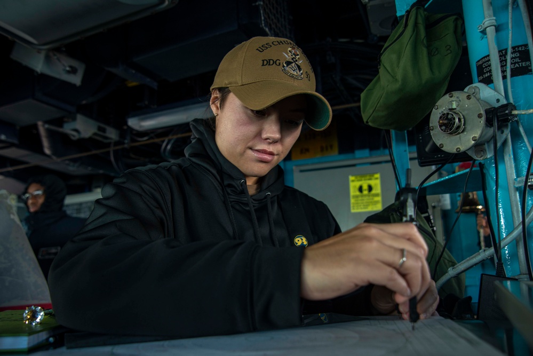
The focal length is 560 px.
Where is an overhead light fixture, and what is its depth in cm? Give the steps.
Pixel: (170, 117)
Edge pixels: (127, 124), (209, 109)
Apparent span = sqrt((209 - 127)**2 + (124 - 109)**2) = 83 px
Actual span ~ 42.1 cm
Depth = focal length * actual span / apparent span = 560 * 42.1 / 83 = 284.0 cm
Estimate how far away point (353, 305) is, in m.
1.131
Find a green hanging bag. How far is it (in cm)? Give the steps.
Pixel: (413, 69)
Edge pixels: (379, 127), (445, 14)
Apparent span = sqrt((445 - 379)**2 + (127 - 14)**2) = 131 px
Actual span ~ 30.3 cm
Depth = focal length * actual span / apparent span = 560 * 30.3 / 131 = 129.5 cm
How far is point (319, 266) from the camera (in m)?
0.779
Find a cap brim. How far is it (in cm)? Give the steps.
Pixel: (280, 92)
Edge pixels: (229, 87), (331, 112)
Apparent span = sqrt((331 - 229)**2 + (112 - 87)**2) = 105 px
Actual span ~ 20.9 cm
Depth = focal length * actual span / apparent span = 560 * 20.9 / 105 = 111.5 cm
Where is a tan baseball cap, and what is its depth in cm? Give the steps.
Pixel: (271, 76)
Edge pixels: (224, 56), (330, 107)
Apparent span = sqrt((330 - 224)**2 + (107 - 56)**2) = 118 px
Actual span ~ 24.3 cm
Depth = focal length * actual span / apparent span = 560 * 24.3 / 118 = 115.3 cm
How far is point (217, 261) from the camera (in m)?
0.806
